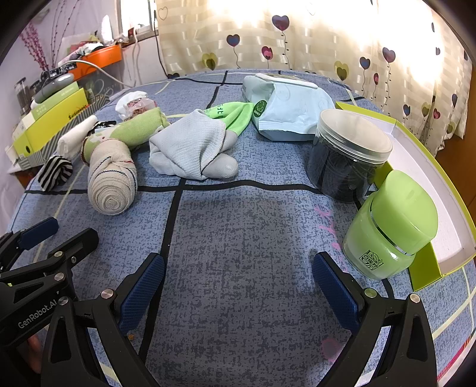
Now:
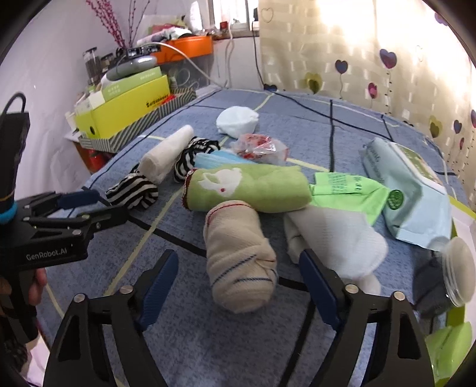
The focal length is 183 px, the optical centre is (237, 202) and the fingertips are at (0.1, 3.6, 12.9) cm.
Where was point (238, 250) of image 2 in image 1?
[100, 158]
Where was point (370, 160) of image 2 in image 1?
[243, 94]
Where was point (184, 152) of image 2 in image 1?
[88, 133]
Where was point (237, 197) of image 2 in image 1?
[111, 137]
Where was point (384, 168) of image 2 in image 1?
[248, 92]
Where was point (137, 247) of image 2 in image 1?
[59, 207]
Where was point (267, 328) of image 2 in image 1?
[137, 226]
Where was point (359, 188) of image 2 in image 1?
[221, 111]
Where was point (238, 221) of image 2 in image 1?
[105, 146]
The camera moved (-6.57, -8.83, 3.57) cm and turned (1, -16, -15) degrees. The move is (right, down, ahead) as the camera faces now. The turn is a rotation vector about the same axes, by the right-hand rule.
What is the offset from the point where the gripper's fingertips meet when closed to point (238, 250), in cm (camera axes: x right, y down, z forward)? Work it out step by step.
Match in image 1: (100, 158)
Lens distortion: too large to triangulate
Estimated depth ≈ 11.1 cm
Right of the camera = (x - centre x) · depth / focal length = (238 - 237) · 11.1 / 183 = 0.1 cm
Down from the camera = (y - centre y) · depth / focal length = (250 - 202) · 11.1 / 183 = 2.9 cm
From the fingertips = (right, down, depth) - fingertips = (0.1, 2.9, 11.1) - (0.1, 3.6, 12.9) = (0.0, -0.7, -1.8) cm
Between the fingers? maybe
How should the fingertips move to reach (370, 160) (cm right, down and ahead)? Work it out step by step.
Match in image 1: (243, 94)
Lens distortion: too large to triangulate
Estimated depth ≈ 20.1 cm
Right of the camera ≈ 18.6 cm
Down from the camera ≈ -5.9 cm
From the fingertips = (right, down, depth) - fingertips = (18.6, -5.9, 20.1) - (0.1, 3.6, 12.9) = (18.5, -9.5, 7.2) cm
Between the fingers? no
